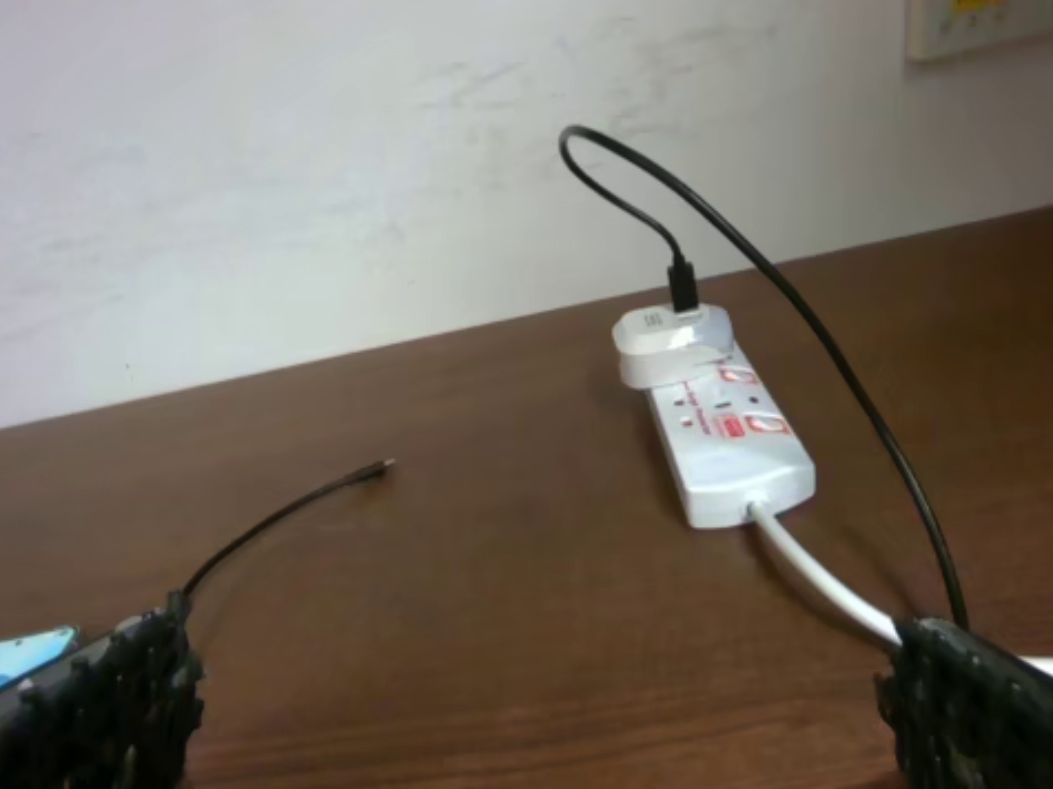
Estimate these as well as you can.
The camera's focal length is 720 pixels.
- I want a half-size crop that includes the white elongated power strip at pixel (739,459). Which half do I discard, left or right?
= left
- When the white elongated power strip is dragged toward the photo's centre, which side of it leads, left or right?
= left
